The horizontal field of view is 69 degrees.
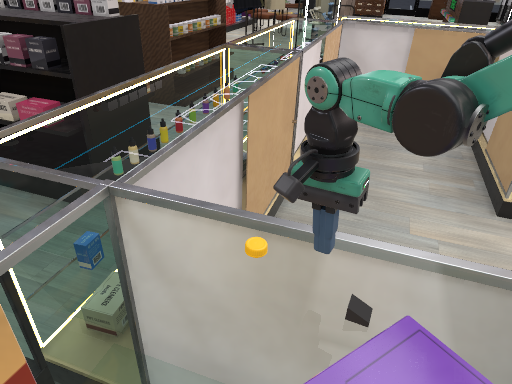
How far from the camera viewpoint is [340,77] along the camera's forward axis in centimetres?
31.2

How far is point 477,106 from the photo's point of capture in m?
0.25

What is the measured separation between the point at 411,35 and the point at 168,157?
3320mm

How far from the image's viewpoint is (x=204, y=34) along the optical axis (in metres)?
4.94

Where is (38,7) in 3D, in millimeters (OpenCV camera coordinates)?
(-1412, -1198, 2417)

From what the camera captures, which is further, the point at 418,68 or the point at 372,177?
the point at 418,68

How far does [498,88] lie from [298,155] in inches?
101.08

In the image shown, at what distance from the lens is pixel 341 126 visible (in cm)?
33.8

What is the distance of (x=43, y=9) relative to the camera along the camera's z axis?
240.7cm

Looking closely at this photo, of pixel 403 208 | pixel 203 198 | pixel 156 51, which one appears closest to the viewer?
pixel 203 198

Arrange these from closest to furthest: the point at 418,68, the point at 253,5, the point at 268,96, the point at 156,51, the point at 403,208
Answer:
1. the point at 268,96
2. the point at 403,208
3. the point at 418,68
4. the point at 156,51
5. the point at 253,5

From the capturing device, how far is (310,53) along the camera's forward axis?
2.62m

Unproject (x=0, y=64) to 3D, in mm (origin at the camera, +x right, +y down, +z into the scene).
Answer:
(-1504, -751, 2192)

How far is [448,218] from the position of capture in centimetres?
239.1

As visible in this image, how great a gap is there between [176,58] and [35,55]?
2.48 meters

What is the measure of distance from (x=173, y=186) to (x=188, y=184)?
97 millimetres

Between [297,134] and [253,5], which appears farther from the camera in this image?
[253,5]

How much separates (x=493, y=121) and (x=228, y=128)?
8.693 ft

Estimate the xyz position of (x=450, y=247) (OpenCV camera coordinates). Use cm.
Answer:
(111.6, 31.9, 213.6)

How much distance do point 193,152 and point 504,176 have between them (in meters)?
2.24

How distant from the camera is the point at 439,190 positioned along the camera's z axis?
2698 mm

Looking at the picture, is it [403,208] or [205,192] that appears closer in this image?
[205,192]

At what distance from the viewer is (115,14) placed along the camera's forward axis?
2.32 meters
